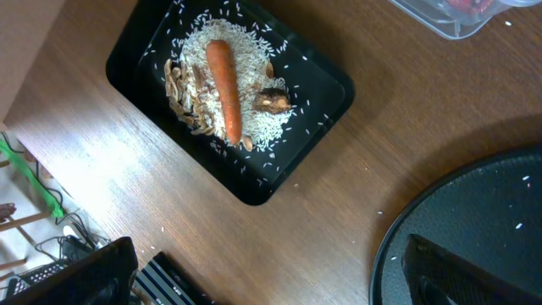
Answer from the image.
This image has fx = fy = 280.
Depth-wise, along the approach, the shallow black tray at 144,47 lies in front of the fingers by 324 millimetres.
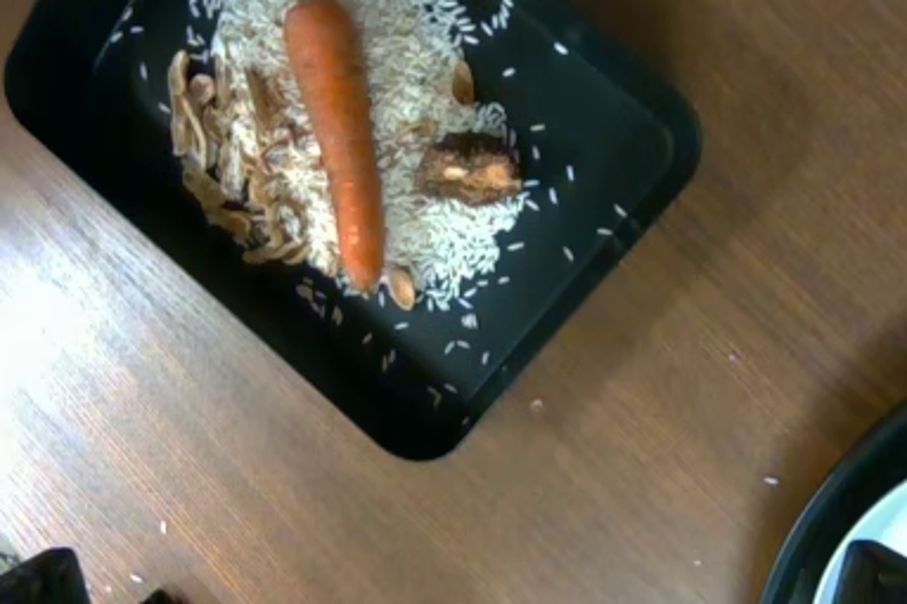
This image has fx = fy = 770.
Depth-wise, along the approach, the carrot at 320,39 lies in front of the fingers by 266 millimetres.
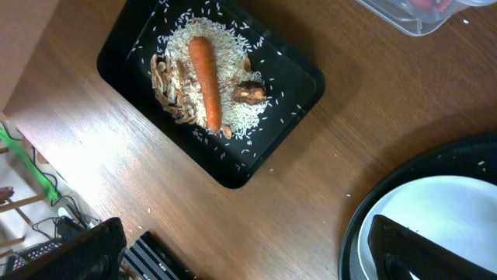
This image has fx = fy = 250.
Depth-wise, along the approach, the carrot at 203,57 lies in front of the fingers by 263 millimetres.
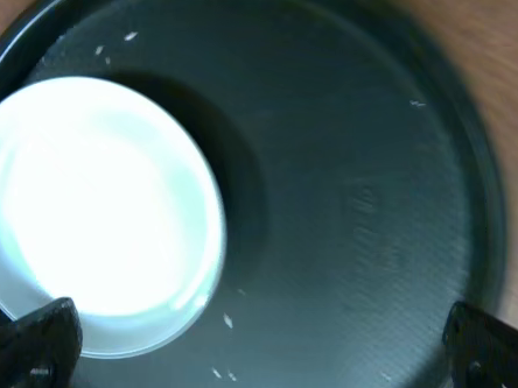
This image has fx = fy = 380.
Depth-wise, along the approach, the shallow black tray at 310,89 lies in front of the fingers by 161 millimetres.
